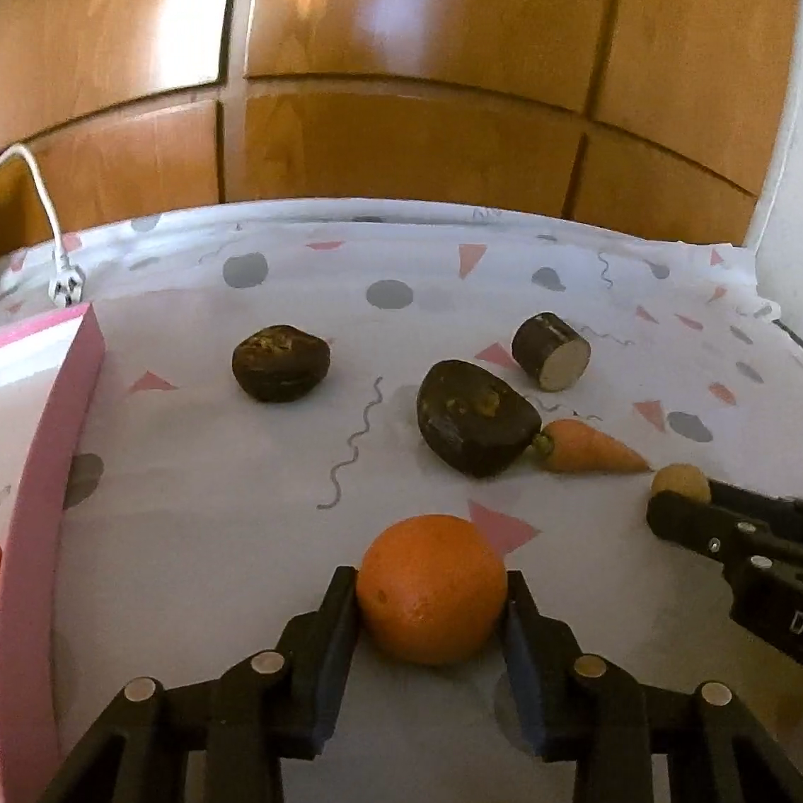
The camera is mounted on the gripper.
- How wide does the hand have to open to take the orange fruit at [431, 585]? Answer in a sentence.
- The breadth of the orange fruit at [431, 585] is about 3.7 cm.
